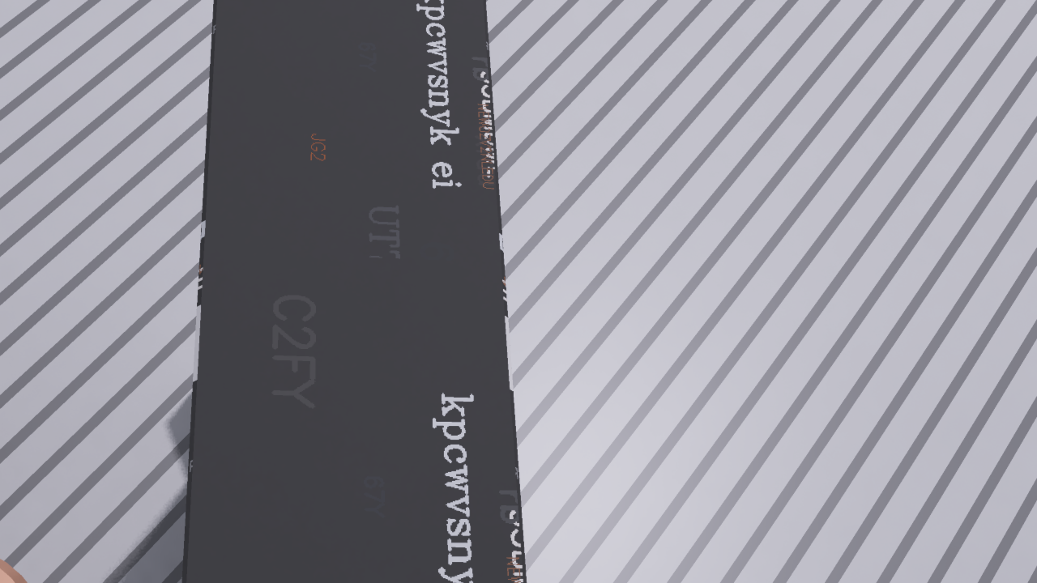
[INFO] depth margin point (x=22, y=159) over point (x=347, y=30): 342 millimeters.
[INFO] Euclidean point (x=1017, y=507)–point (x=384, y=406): 439 millimeters.
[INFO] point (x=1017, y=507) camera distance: 694 millimeters.
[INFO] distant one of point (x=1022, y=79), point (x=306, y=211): Point (x=1022, y=79).
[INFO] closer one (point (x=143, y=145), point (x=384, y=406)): Point (x=384, y=406).
